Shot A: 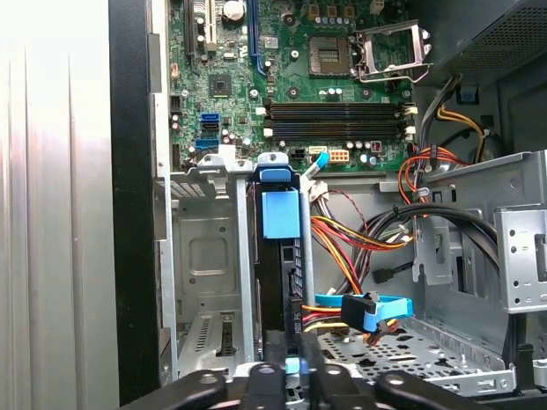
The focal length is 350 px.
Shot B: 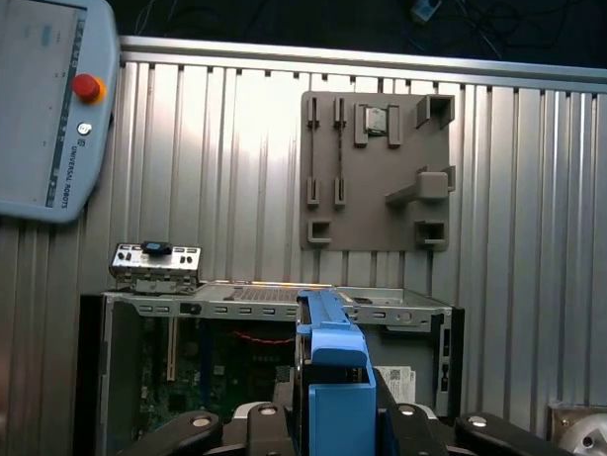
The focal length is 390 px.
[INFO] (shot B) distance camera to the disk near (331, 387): 4.5 in.
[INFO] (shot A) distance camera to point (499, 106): 15.1 in.
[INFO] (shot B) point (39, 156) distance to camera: 19.5 in.
